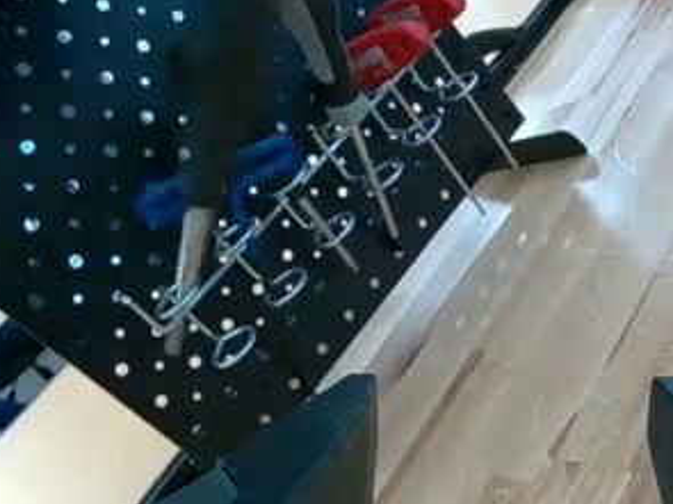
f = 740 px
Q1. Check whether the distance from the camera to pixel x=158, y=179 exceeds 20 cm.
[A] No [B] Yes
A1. B

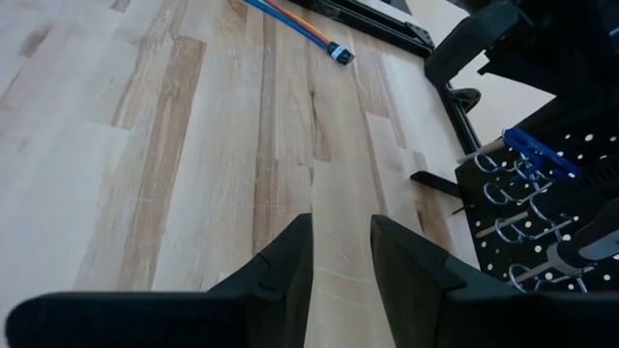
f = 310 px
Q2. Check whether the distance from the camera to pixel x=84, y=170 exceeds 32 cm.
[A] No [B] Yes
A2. A

